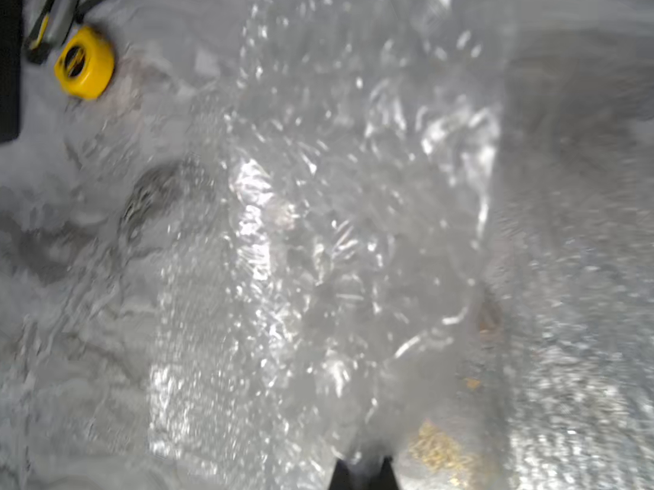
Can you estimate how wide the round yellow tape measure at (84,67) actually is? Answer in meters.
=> 0.055 m.
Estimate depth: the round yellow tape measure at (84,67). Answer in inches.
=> 15.1 in.
